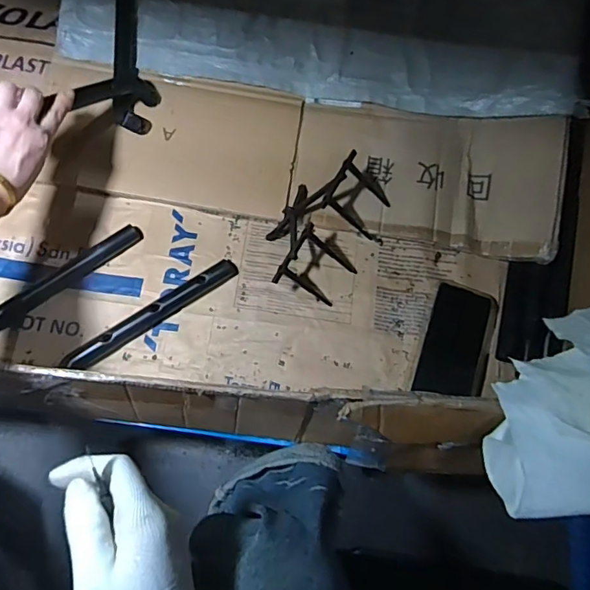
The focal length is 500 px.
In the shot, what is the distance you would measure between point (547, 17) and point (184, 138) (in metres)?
0.476

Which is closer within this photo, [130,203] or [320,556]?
[320,556]

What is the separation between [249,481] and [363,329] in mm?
223

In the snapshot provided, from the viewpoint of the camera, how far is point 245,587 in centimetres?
34.5

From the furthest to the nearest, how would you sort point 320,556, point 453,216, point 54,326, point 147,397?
point 453,216, point 54,326, point 147,397, point 320,556

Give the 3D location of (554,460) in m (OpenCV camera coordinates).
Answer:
(0.218, 0.139, 0.447)

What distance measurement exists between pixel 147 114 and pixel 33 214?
0.200 m

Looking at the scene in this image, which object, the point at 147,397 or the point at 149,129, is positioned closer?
the point at 147,397

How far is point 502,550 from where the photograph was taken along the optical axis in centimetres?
77.4

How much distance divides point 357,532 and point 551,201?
57.2 cm

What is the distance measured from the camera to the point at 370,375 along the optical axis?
0.622 m

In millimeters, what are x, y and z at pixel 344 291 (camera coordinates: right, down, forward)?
(63, -6, 650)

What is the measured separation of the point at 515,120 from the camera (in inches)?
25.41

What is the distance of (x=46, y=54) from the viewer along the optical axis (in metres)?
0.674

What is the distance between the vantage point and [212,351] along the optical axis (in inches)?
24.01

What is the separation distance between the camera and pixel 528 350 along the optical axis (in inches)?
24.71

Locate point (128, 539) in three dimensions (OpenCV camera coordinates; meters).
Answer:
(-0.097, 0.141, 0.296)

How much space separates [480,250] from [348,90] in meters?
0.277

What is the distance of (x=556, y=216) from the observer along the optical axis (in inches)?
24.22

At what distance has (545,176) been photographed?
0.624m

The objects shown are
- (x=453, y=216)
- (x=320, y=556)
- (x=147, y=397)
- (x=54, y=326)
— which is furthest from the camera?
(x=453, y=216)

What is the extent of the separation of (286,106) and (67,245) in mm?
349
